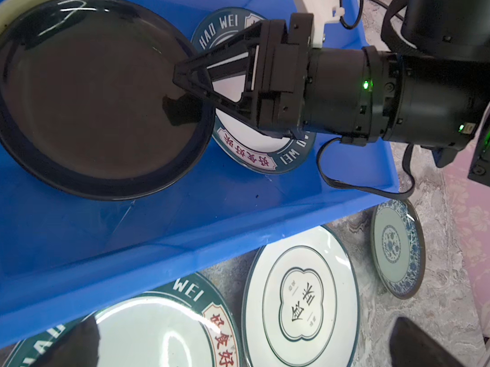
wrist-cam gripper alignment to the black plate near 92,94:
Left by 11 centimeters / up by 3 centimeters
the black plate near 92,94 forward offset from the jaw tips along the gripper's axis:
16 centimeters
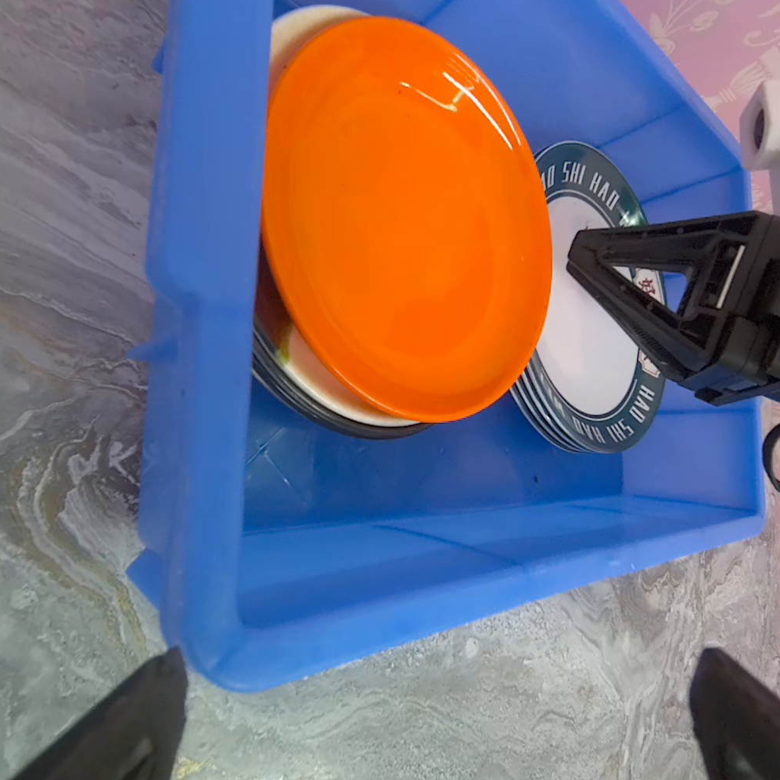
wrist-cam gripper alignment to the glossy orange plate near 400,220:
Left by 1 centimeter / up by 5 centimeters
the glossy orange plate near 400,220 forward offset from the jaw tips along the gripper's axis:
16 centimeters
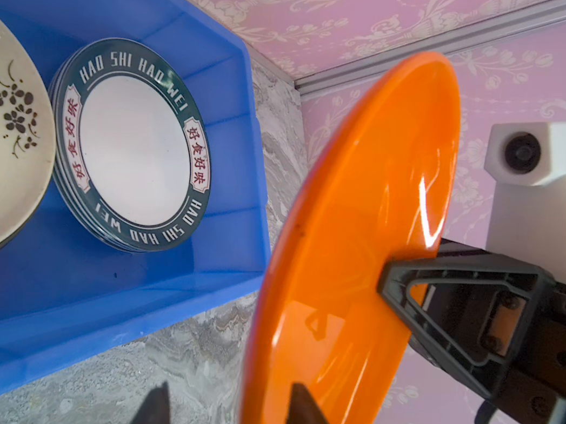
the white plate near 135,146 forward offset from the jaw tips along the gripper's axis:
27 centimeters
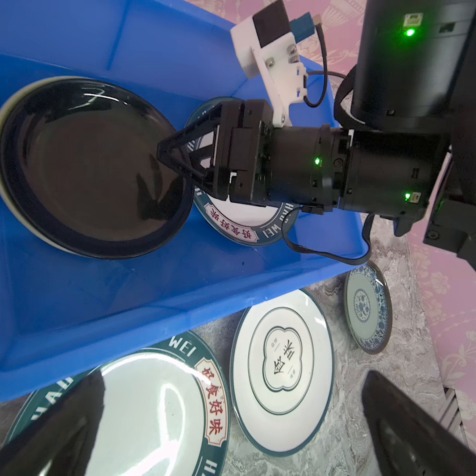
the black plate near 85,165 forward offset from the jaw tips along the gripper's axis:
17 centimeters
